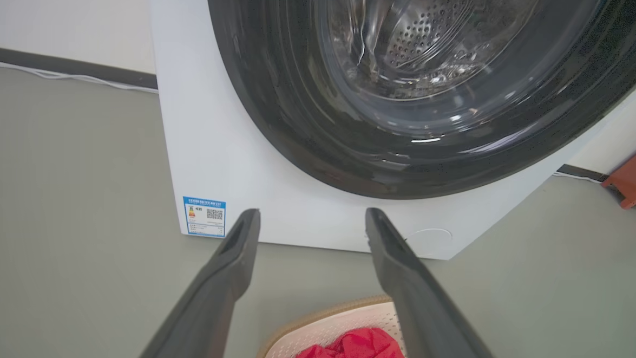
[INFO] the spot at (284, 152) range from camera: 34.5 centimetres.
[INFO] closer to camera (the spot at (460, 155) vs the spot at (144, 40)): The spot at (460, 155).
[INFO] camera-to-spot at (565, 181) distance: 120.4 centimetres.
